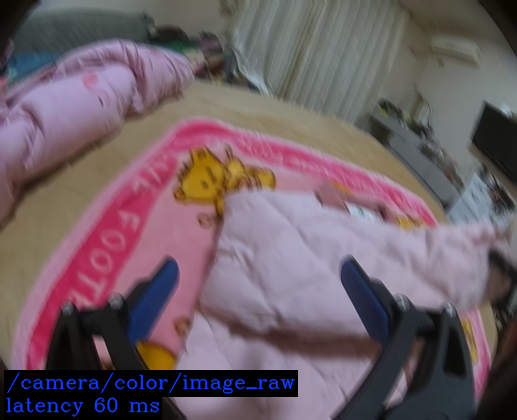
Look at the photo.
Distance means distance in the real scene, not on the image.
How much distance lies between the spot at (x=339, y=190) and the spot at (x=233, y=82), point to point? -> 2129 mm
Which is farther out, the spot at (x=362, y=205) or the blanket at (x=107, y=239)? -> the spot at (x=362, y=205)
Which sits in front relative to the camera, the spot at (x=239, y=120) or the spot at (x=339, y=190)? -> the spot at (x=339, y=190)
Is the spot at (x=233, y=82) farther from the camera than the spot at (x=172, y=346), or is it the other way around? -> the spot at (x=233, y=82)
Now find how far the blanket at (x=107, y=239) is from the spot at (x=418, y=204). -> 946 mm
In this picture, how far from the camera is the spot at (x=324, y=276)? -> 203 mm
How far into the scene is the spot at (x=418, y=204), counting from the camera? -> 606 mm
